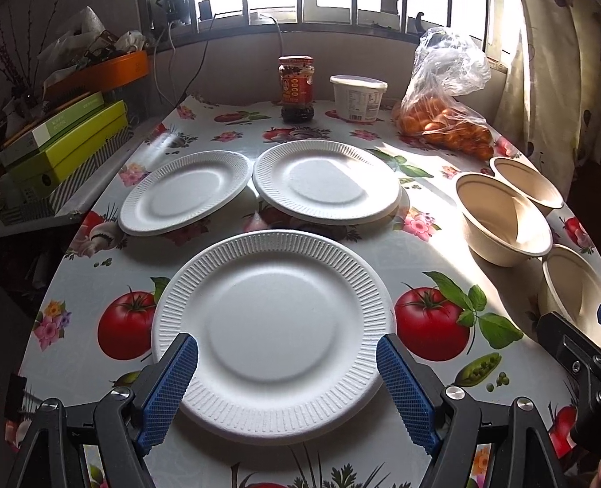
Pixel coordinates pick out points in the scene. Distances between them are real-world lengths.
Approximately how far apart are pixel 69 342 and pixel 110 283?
7.2cm

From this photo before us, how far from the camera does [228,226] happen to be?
272 millimetres

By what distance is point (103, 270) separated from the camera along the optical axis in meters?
0.228

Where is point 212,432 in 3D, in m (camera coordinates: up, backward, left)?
(-0.109, -0.124, 0.050)

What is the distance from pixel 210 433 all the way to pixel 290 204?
0.215 metres

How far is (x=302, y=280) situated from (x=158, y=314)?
0.382ft

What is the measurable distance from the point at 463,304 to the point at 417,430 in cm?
16.9

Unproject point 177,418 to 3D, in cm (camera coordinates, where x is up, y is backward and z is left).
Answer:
(-11.1, -13.6, 7.9)

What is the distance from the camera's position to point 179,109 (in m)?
0.508

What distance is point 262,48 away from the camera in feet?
1.885

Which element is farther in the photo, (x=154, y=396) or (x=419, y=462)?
(x=419, y=462)

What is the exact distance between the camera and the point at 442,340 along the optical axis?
0.584 ft

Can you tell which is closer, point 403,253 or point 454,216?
point 403,253

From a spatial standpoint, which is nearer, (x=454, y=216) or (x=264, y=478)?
(x=264, y=478)

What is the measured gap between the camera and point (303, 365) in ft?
0.548

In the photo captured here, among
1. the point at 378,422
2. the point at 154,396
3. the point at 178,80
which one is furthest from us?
the point at 178,80

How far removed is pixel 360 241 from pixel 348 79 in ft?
1.356

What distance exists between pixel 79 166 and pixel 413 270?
551 millimetres

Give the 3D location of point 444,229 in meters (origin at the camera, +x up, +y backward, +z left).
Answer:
(0.018, -0.270, -0.158)

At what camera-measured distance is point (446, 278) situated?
0.221m

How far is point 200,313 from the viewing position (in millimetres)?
192

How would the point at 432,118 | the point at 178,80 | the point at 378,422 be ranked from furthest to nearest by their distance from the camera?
the point at 178,80 → the point at 432,118 → the point at 378,422

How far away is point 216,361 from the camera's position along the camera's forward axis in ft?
0.545
